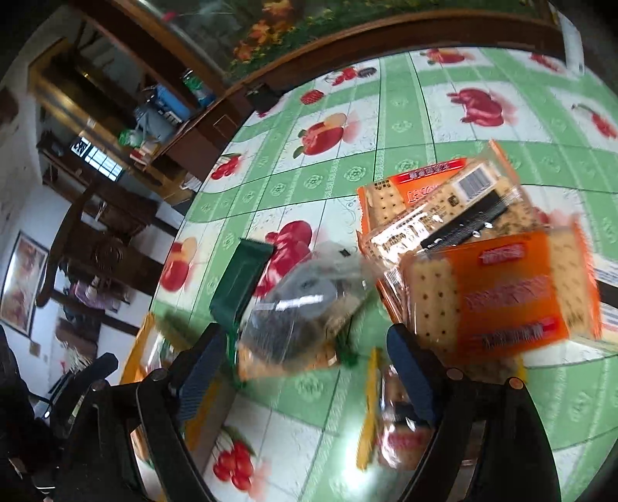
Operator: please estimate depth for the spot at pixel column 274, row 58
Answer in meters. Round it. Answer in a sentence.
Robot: From where the picture was taken, the spot at pixel column 274, row 58 is about 0.82 meters away.
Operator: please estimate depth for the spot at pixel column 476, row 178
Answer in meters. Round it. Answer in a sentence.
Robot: From where the picture was taken, the spot at pixel column 476, row 178 is about 0.10 meters away.
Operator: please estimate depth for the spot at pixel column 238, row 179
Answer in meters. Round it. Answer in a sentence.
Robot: From where the picture was taken, the spot at pixel column 238, row 179 is about 0.34 meters away.
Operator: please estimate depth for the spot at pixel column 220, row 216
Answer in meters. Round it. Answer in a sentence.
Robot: From where the picture was taken, the spot at pixel column 220, row 216 is about 0.32 meters away.
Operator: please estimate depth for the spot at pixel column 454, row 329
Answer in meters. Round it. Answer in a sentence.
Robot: From where the picture was taken, the spot at pixel column 454, row 329 is about 0.09 meters away.
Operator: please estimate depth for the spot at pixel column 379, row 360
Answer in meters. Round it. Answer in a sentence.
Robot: From where the picture was taken, the spot at pixel column 379, row 360 is about 0.13 meters away.
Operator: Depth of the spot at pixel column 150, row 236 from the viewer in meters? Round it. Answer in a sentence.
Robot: Looking through the camera, the spot at pixel column 150, row 236 is about 2.71 meters away.
